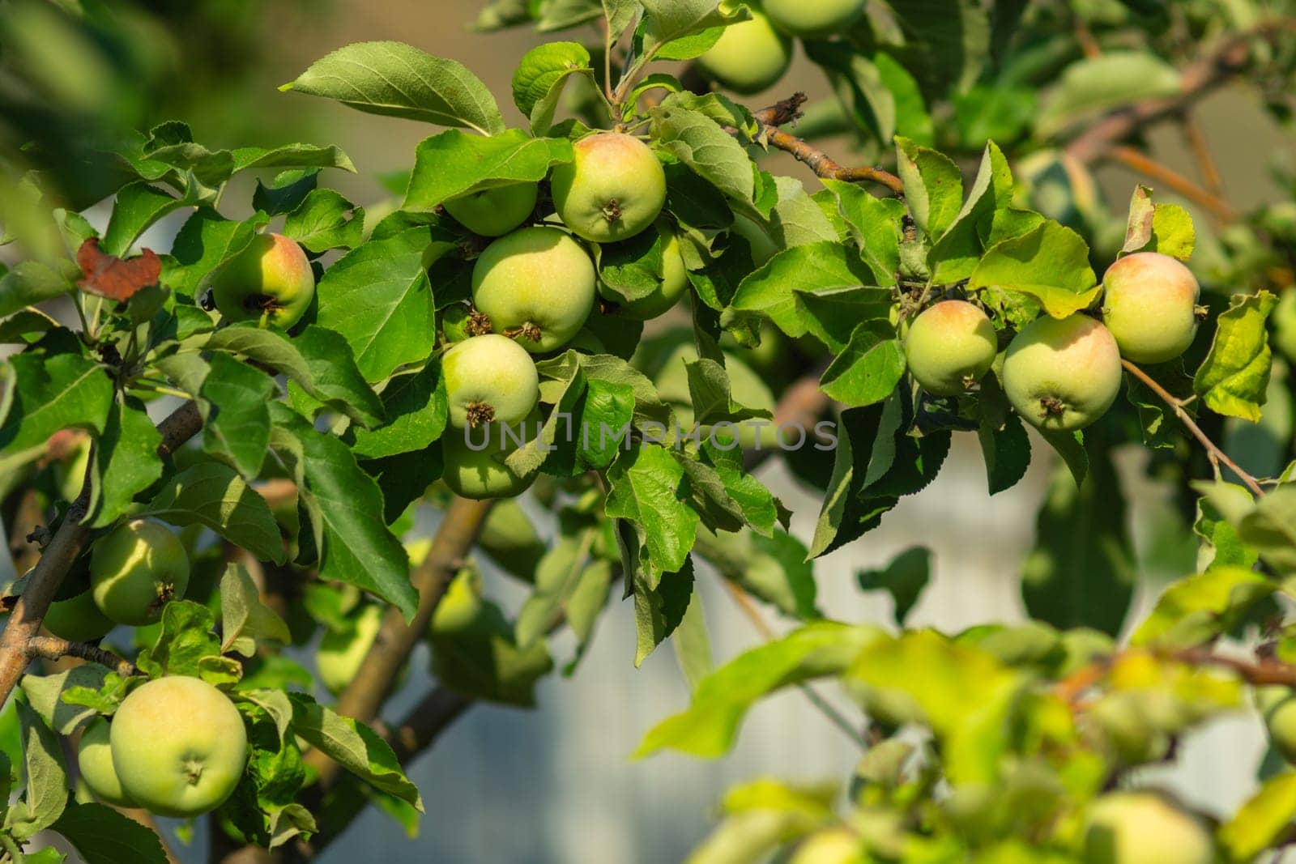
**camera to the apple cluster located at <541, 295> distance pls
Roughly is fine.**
93 centimetres

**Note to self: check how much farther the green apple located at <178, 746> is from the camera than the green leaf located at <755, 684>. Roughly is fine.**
14 centimetres

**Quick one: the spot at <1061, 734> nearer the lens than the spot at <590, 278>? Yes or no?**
yes

